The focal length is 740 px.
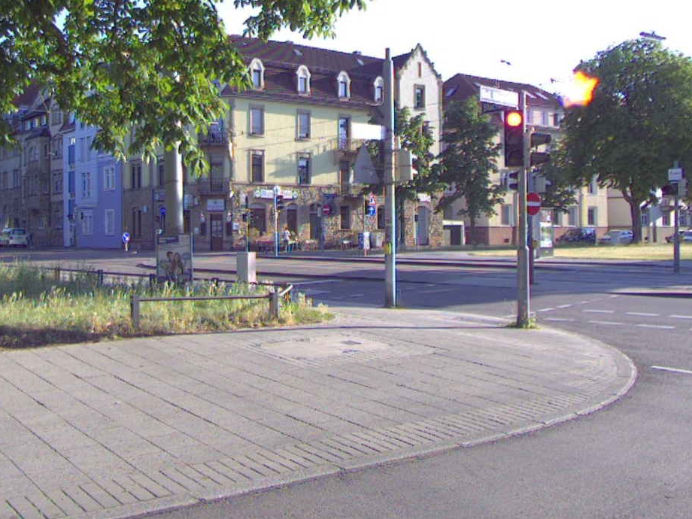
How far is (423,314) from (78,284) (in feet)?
20.5

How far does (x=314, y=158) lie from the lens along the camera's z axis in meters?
60.2

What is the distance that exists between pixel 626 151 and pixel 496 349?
56.4m

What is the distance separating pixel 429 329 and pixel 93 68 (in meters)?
6.40

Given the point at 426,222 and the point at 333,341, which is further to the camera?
the point at 426,222

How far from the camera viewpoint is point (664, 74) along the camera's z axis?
6195 centimetres

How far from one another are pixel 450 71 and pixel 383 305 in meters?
71.6

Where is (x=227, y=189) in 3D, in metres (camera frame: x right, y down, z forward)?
(-8.79, -5.00, 53.98)

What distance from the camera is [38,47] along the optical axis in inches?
462

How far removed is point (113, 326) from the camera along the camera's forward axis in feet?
27.6

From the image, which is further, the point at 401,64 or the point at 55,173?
the point at 55,173

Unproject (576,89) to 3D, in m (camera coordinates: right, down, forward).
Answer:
(17.84, -13.05, 62.30)

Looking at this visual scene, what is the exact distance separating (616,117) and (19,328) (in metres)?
60.6

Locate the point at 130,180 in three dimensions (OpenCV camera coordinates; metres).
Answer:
(-18.73, -6.51, 62.16)

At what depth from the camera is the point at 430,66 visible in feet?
226

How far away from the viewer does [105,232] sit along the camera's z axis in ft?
214

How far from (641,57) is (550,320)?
183 feet

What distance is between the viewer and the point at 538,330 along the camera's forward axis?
10479 mm

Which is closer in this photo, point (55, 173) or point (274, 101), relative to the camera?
point (274, 101)

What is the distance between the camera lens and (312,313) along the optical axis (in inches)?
425

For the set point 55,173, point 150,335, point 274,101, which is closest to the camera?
point 150,335

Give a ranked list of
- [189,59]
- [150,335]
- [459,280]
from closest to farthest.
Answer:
[150,335]
[189,59]
[459,280]

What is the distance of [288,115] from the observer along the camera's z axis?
58.3 m
